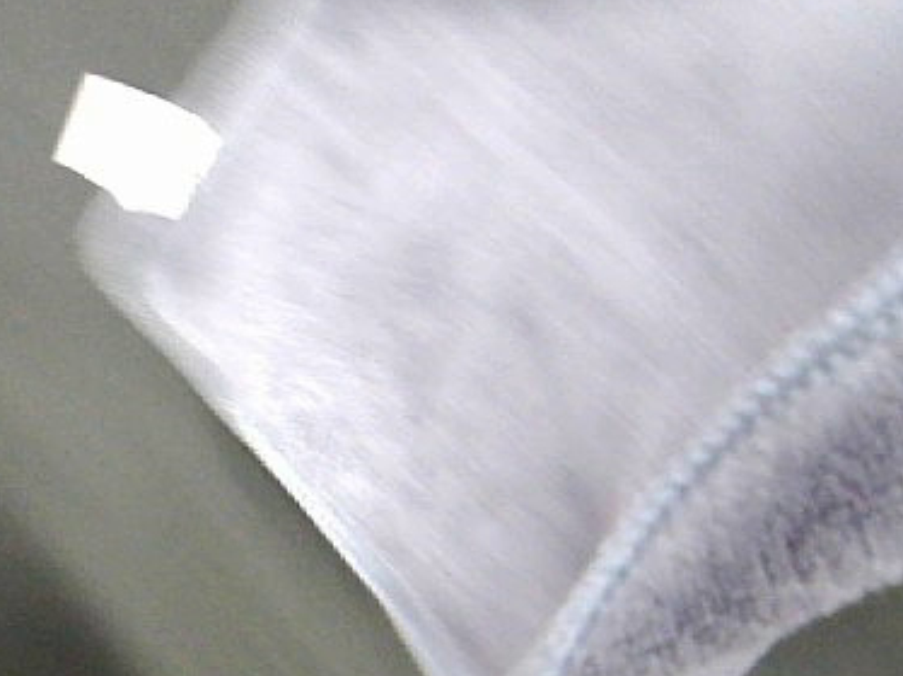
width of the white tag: 3.1 centimetres.
